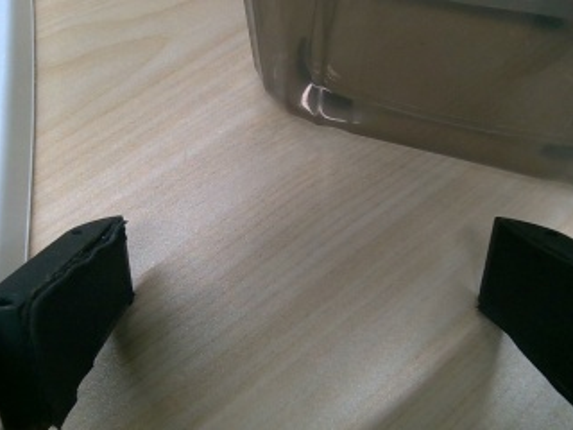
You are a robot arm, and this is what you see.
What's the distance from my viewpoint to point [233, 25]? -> 14.5 centimeters.
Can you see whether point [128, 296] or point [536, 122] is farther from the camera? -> That's point [536, 122].
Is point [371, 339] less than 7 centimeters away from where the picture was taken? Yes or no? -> No
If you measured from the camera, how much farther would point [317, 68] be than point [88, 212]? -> 2.2 centimeters more distance.
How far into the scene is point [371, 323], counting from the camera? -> Point [371, 323] sits about 10.1 centimeters away.
